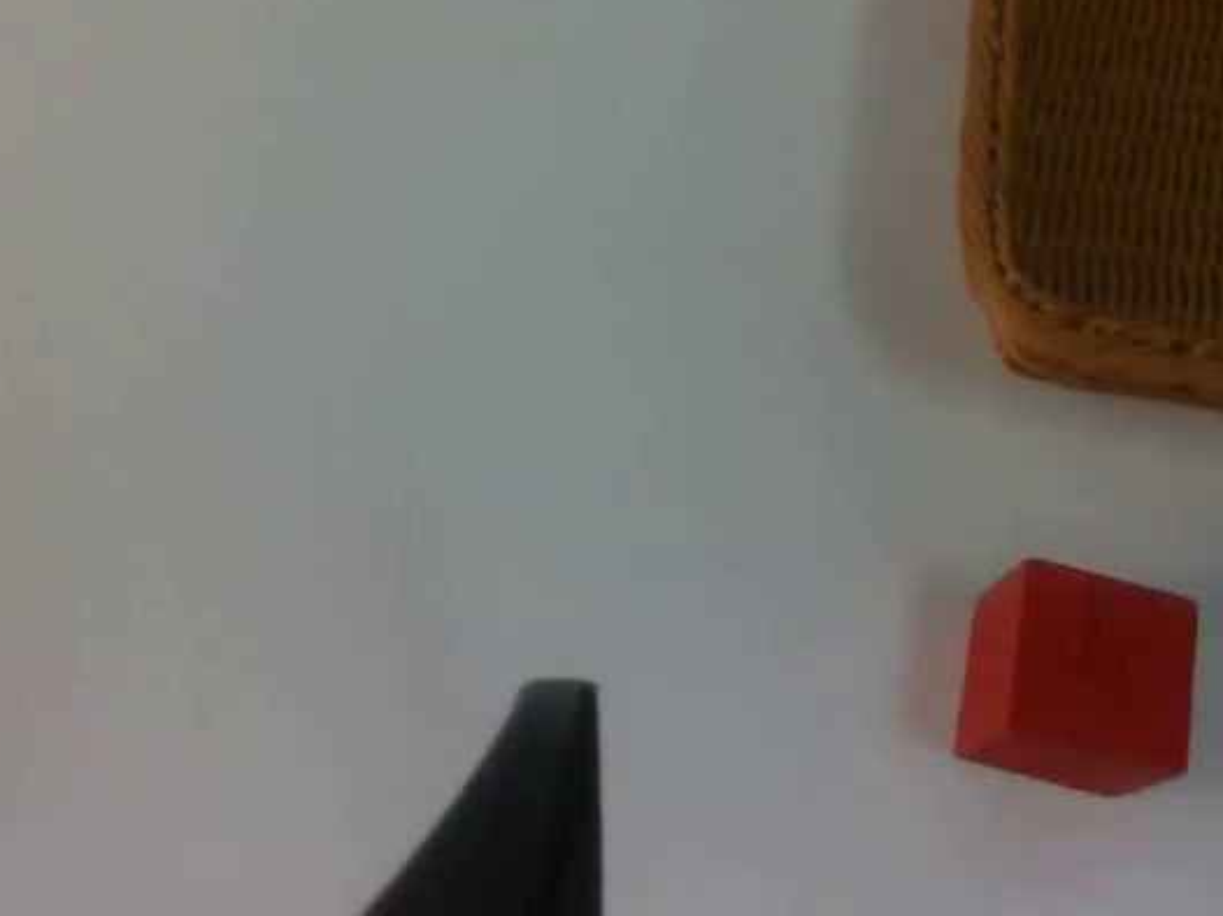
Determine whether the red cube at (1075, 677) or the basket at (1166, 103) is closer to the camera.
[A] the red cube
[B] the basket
[A]
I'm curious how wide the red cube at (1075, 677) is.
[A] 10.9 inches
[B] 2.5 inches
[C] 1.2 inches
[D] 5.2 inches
[B]
